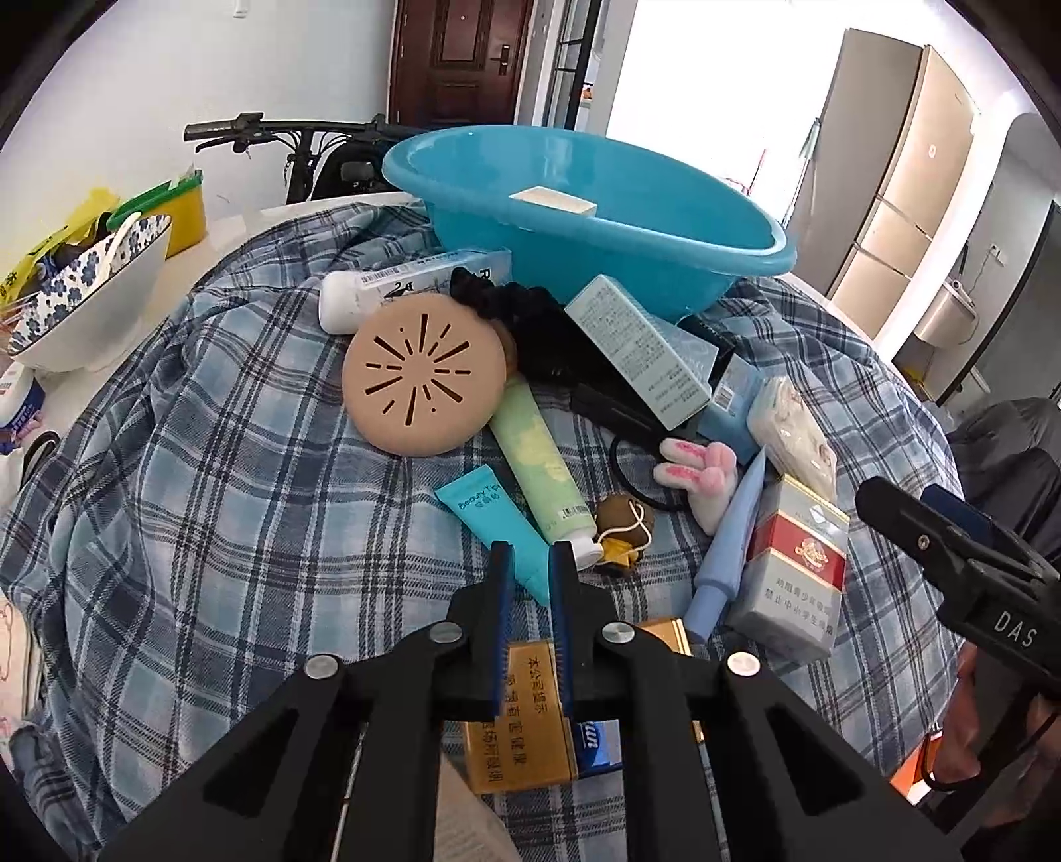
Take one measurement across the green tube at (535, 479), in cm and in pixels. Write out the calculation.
Physical size ~ 2.3 cm
Edges: (520, 487), (565, 465)
Size in the image = sqrt((565 - 520)**2 + (487 - 465)**2) = 50 px
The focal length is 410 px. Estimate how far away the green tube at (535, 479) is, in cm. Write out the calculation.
Distance = focal length * physical size / size in the image = 410 * 2.3 / 50 = 18.9 cm
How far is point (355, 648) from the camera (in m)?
0.132
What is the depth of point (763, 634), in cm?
14.8
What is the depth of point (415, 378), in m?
0.187
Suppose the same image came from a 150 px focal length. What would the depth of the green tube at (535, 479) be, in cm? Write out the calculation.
Distance = focal length * physical size / size in the image = 150 * 2.3 / 50 = 6.9 cm
